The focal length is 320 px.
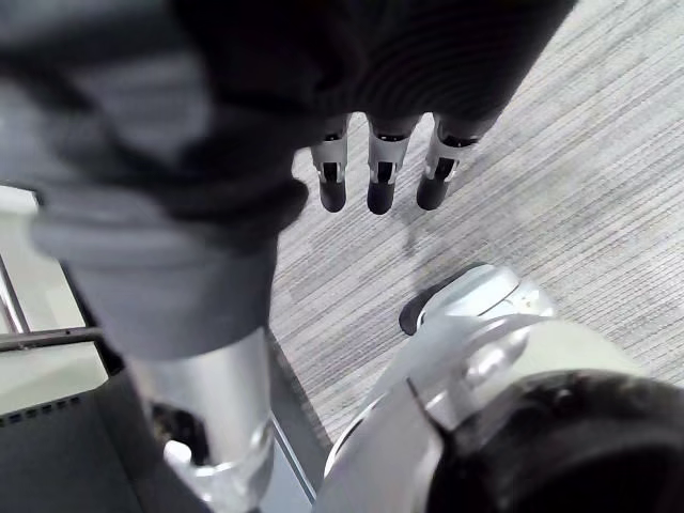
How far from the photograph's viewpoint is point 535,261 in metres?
0.544

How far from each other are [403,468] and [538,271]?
0.518m

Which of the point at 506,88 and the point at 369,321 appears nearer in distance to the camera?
the point at 506,88

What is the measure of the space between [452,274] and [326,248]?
0.817ft

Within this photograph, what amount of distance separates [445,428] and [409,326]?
1.553ft

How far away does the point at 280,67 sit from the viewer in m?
0.062

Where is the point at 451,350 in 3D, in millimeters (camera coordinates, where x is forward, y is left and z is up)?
(208, -77, -52)

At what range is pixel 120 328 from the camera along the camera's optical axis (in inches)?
2.88

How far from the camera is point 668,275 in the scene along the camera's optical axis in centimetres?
48.0

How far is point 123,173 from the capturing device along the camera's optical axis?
0.214ft

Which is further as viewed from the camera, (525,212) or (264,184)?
(525,212)

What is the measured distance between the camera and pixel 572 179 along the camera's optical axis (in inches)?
21.15

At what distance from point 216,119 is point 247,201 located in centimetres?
1.7

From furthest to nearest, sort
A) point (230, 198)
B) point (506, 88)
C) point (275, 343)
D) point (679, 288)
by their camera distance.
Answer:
point (275, 343)
point (679, 288)
point (506, 88)
point (230, 198)

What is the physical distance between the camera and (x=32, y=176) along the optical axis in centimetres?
6.5

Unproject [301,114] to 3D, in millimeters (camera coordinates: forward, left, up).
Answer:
(60, 6, 29)

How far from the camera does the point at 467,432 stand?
0.441 ft

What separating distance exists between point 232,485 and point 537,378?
131 millimetres

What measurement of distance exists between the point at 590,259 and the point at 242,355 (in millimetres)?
617

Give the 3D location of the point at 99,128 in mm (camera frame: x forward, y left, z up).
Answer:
(61, 44, 27)

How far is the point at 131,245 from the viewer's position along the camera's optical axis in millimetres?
61

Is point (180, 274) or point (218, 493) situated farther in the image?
point (218, 493)

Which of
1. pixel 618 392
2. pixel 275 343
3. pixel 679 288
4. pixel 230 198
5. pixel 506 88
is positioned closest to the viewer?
pixel 230 198
